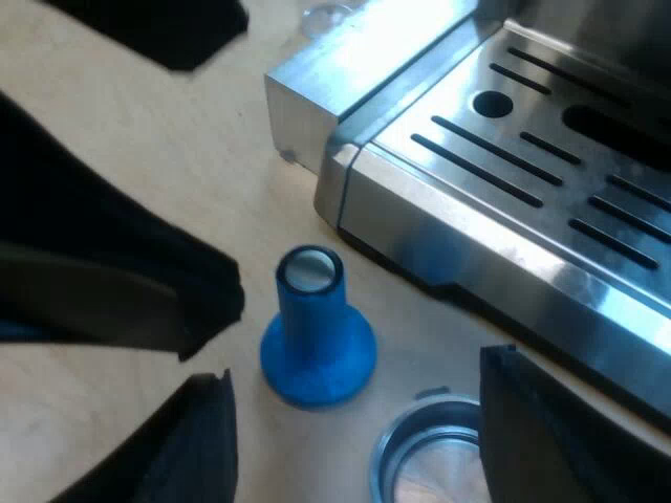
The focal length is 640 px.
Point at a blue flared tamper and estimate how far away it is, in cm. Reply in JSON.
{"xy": [315, 335], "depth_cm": 24.1}
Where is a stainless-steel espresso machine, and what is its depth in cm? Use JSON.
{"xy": [502, 157], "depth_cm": 27.9}
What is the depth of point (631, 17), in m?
0.288
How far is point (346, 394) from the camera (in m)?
0.262
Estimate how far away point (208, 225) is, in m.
0.332
